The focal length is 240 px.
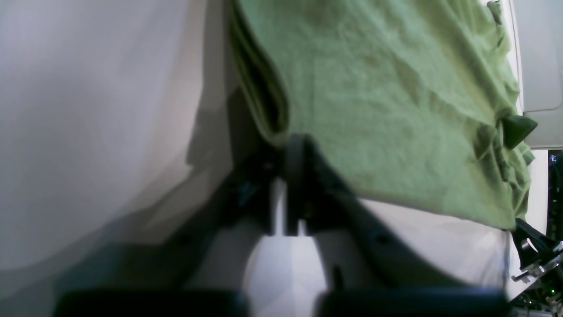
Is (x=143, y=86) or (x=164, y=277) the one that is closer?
(x=164, y=277)

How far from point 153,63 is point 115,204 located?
5.2 cm

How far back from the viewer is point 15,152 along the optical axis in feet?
0.217

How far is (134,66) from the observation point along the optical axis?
0.083m

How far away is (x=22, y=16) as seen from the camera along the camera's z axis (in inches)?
2.63

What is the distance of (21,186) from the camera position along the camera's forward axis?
0.067 metres

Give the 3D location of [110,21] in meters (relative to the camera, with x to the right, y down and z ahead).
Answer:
(-0.059, -0.047, 0.079)

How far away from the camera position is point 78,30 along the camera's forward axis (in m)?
0.074

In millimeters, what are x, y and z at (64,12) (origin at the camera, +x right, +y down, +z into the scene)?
(-69, -46, 73)

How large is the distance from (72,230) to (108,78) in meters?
0.050

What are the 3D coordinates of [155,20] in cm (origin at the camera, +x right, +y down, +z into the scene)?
(-4.8, -5.2, 8.8)

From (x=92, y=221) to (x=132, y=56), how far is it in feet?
0.188

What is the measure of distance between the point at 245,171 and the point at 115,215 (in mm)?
46

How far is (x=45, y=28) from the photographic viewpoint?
0.070m

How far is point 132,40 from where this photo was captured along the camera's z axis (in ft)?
0.272

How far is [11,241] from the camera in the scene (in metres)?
0.066

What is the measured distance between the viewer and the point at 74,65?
0.074m

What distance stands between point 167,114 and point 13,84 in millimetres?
41
